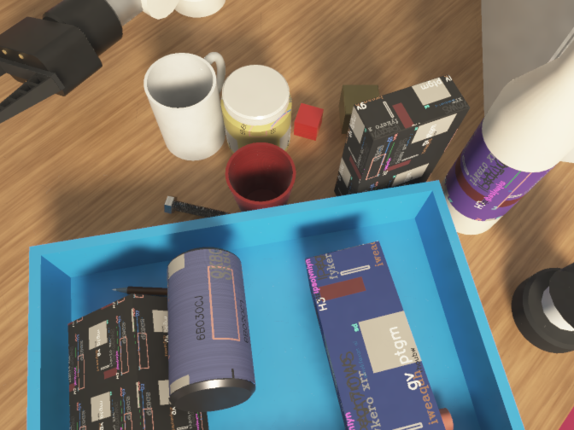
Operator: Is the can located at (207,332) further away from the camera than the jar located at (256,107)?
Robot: No.
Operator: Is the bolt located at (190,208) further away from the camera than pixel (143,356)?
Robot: Yes.
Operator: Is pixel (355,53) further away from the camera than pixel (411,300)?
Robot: Yes.
